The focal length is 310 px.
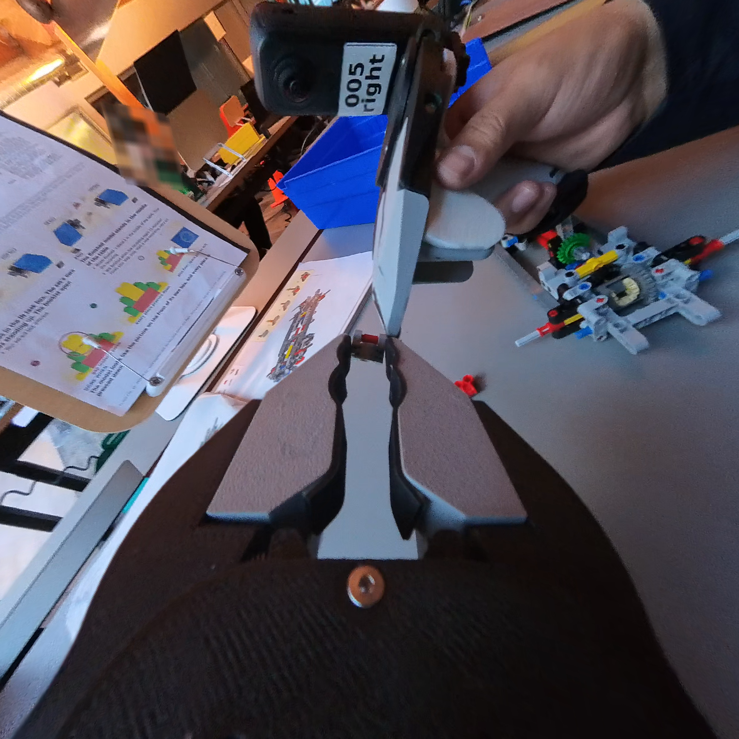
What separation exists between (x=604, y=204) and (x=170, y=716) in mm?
368

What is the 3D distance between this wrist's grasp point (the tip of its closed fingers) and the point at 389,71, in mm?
163

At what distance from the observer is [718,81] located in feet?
0.533

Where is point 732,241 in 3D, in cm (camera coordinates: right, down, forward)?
(22.6, -7.9, 19.3)

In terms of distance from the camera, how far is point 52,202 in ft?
1.286

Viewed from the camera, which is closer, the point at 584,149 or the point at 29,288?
the point at 584,149

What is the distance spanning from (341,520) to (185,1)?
813.3 centimetres

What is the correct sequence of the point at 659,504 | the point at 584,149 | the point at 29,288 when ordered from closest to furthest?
the point at 659,504
the point at 584,149
the point at 29,288

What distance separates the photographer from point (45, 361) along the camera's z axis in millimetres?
346

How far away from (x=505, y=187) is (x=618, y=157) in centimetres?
8.0

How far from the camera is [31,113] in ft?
15.358

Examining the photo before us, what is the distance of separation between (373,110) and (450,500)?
0.239m

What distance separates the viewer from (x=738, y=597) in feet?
0.393

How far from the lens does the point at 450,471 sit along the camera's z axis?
73mm

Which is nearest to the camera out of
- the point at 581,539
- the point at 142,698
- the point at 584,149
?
the point at 142,698

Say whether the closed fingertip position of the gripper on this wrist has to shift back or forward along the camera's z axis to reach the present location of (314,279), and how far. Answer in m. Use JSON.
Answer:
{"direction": "forward", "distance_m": 0.323}

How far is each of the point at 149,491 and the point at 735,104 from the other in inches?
22.83

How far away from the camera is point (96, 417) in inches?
13.93

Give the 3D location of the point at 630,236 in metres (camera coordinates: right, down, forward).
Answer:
(0.197, -0.100, 0.234)

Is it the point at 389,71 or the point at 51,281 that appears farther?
the point at 51,281

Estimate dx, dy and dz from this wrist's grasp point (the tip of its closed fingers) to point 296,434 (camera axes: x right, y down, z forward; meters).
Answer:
(-0.019, 0.032, -0.070)

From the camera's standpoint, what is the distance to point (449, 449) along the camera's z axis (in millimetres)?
79

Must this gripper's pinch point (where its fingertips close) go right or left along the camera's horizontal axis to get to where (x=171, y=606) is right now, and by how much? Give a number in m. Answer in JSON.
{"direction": "left", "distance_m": 0.030}

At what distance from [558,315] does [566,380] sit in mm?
43

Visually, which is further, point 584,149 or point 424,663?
point 584,149

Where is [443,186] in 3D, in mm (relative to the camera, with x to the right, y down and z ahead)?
(36, -89, 151)

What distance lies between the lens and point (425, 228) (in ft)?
0.472
